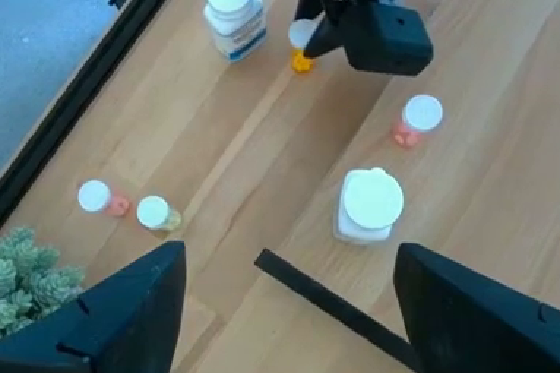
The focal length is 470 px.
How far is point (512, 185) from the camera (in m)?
0.39
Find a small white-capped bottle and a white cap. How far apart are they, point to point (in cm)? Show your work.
Small white-capped bottle: at (234, 10), depth ≈ 40.3 cm
White cap: at (375, 199), depth ≈ 31.4 cm
Offset in the image plane ≈ 18.5 cm
Depth offset = 40.3 − 31.4 = 8.9 cm
Distance = √(offset in the image plane² + depth offset²) = √(18.5² + 8.9²) = 20.5 cm
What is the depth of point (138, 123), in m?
0.48
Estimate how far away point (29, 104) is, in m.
1.41
